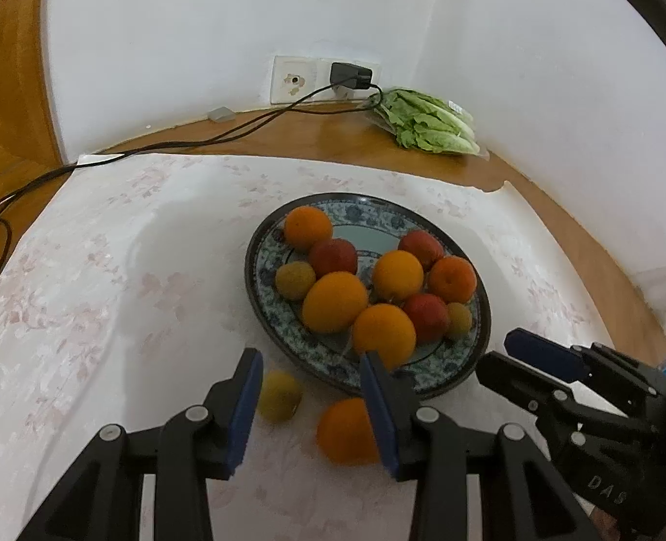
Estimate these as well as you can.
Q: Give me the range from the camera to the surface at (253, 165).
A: 30.1 centimetres
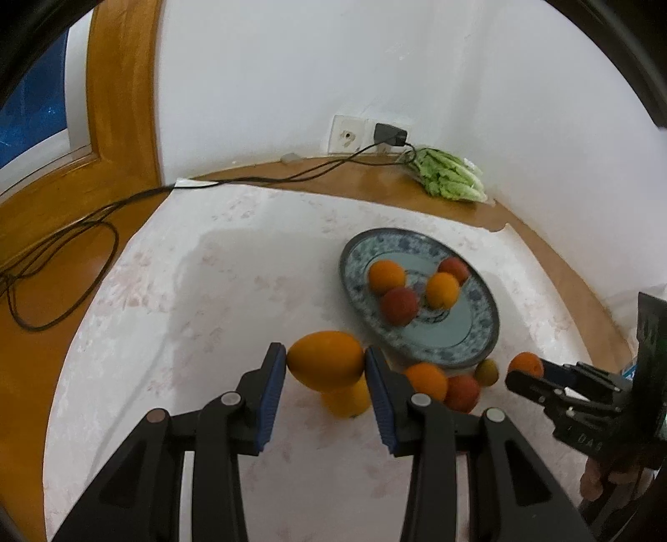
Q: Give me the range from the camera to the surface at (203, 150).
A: 33.5 centimetres
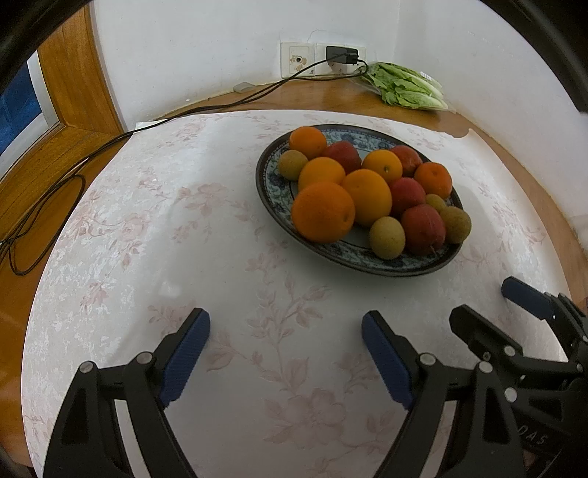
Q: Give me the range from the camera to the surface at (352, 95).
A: 34.3 centimetres
